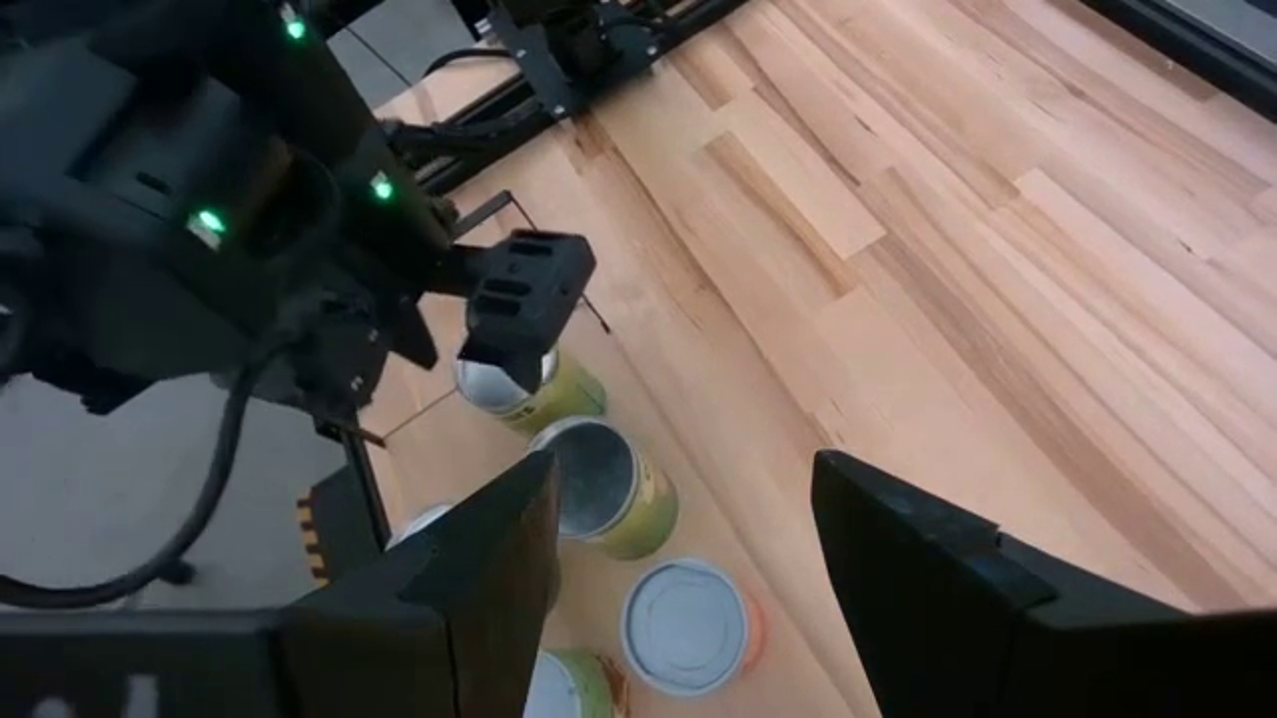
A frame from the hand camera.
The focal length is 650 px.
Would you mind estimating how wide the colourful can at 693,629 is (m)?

0.065 m.

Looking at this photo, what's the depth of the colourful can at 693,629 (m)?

0.321 m.

